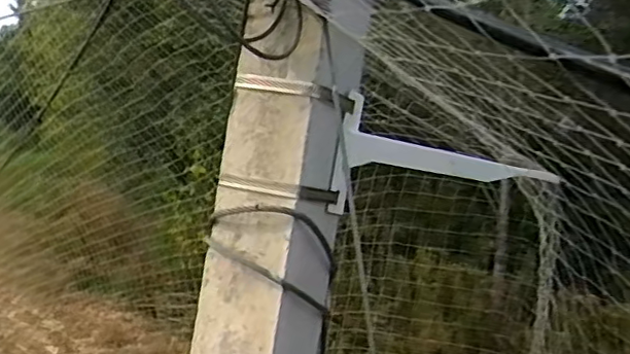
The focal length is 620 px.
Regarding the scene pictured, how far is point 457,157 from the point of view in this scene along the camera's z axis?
64.3 cm

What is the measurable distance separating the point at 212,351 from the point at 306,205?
0.519 ft

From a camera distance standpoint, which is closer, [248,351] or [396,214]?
[248,351]

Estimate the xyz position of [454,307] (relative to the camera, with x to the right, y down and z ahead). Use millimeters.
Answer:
(152, 142, 676)

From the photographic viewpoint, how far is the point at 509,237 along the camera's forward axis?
2.082 feet

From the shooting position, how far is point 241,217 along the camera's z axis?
560 mm

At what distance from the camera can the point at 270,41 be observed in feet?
1.87

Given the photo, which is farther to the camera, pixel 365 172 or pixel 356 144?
pixel 365 172

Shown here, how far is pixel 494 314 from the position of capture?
2.068 ft

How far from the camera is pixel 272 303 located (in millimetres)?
536

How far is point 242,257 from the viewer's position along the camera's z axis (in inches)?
21.90

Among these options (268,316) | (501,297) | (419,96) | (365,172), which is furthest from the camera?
(365,172)

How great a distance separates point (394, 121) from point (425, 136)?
0.04 meters

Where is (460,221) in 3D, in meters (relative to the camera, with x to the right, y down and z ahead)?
(0.162, 0.050, 0.688)

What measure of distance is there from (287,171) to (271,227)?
5.2cm

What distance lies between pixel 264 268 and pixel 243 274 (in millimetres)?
27

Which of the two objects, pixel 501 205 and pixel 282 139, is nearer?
pixel 282 139

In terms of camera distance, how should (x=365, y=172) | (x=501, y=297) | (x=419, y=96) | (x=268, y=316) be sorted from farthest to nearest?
(x=365, y=172) → (x=419, y=96) → (x=501, y=297) → (x=268, y=316)

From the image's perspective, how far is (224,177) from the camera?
1.893 feet

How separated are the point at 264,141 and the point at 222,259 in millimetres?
115

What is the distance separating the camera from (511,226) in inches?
25.24

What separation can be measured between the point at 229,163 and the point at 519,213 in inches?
11.90

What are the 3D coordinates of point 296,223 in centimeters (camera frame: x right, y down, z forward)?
(-1.6, 4.1, 53.7)
